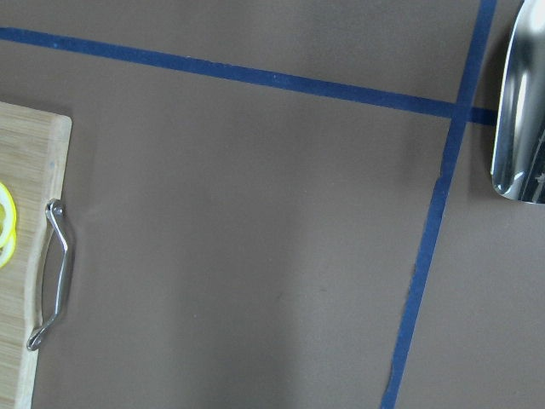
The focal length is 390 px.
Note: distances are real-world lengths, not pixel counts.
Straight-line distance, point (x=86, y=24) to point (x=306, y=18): 15.9 centimeters.
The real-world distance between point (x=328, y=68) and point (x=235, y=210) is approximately 11.9 centimeters.
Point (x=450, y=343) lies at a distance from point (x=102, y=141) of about 29.5 centimeters.
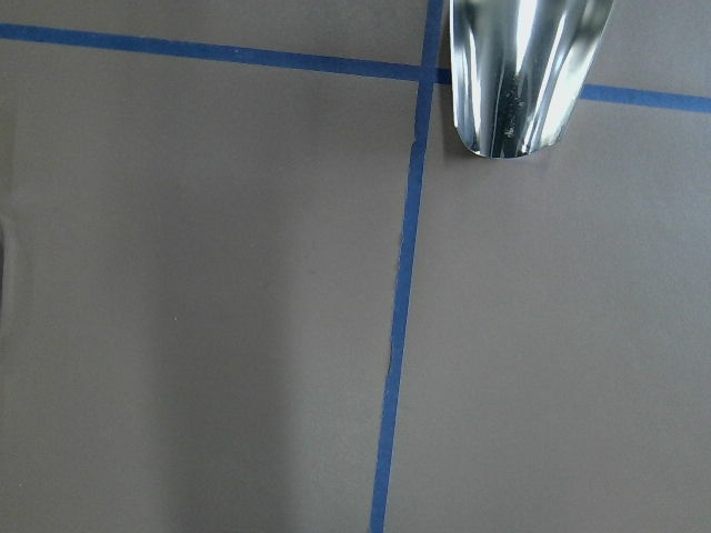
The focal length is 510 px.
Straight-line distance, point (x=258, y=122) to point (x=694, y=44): 29.9 centimeters.
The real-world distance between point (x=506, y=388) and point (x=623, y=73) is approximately 23.0 centimeters.
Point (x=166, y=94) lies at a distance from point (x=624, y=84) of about 30.9 centimeters.
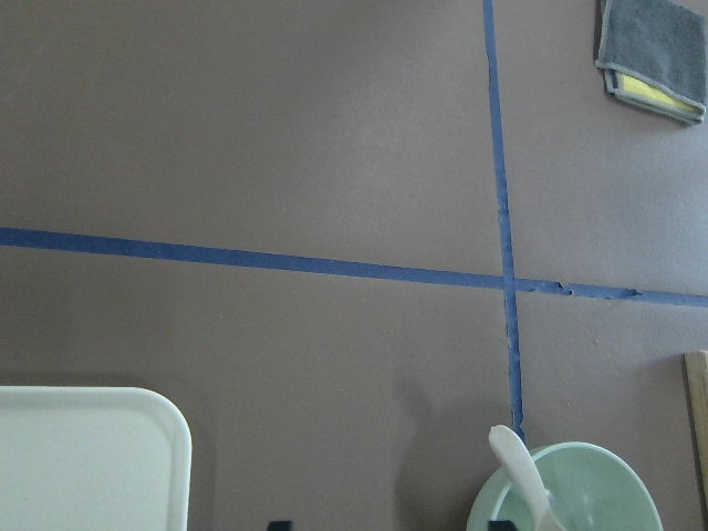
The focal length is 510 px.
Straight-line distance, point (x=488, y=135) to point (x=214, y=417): 29.4 centimeters.
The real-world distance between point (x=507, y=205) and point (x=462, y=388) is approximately 14.9 centimeters.
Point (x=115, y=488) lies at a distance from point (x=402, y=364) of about 18.3 centimeters.
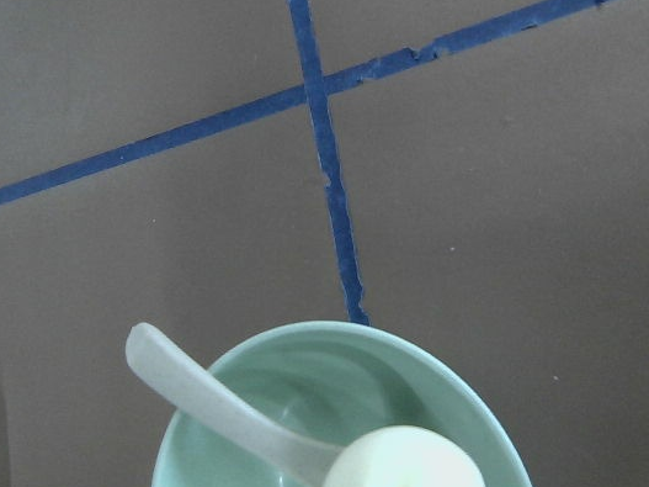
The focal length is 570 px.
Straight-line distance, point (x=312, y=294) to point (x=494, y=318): 8.2 centimeters.
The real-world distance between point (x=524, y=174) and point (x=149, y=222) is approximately 18.7 centimeters.
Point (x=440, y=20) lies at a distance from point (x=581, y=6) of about 5.9 centimeters.
